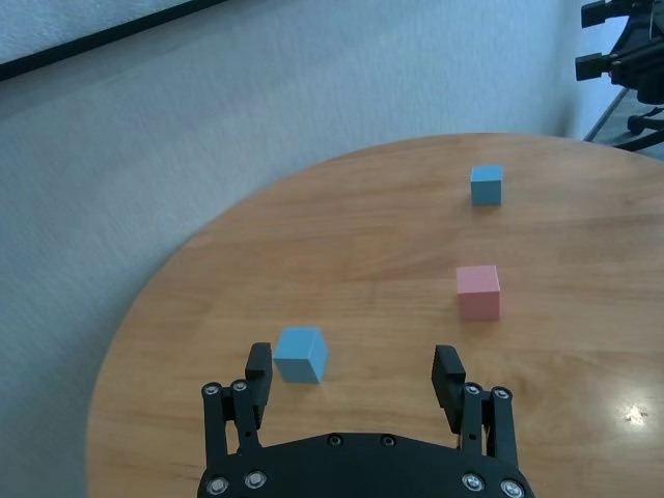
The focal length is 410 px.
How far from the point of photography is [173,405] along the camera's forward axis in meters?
0.33

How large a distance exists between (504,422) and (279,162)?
21.80 inches

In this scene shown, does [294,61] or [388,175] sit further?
[294,61]

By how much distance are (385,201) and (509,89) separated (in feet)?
2.94

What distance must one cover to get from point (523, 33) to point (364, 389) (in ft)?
3.98

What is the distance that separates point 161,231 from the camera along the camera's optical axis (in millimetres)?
521

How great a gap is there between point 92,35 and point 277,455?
44.7 cm

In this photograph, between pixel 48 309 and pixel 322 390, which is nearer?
pixel 322 390

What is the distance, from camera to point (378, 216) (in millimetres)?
469

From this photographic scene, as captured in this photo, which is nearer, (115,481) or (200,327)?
(115,481)

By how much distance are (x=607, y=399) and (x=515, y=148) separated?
0.35m

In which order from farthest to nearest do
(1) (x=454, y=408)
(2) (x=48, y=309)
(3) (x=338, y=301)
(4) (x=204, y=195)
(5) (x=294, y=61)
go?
(5) (x=294, y=61) → (4) (x=204, y=195) → (2) (x=48, y=309) → (3) (x=338, y=301) → (1) (x=454, y=408)

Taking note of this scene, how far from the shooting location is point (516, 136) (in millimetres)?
529

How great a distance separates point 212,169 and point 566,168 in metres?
0.43

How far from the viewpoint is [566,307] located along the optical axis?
30.4cm

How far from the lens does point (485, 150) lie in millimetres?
521

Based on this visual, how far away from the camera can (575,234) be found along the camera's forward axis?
36.2cm

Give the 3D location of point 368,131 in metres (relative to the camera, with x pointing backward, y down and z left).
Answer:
(-0.762, -0.228, -0.078)

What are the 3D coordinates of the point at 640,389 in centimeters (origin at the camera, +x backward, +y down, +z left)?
(-24.5, 8.3, -19.0)

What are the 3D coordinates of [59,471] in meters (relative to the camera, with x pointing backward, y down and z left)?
(-0.501, 0.271, 0.332)

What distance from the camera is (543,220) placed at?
0.39m

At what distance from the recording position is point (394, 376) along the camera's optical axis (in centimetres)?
29.7

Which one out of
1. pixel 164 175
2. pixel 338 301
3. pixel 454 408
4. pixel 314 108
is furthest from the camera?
pixel 314 108
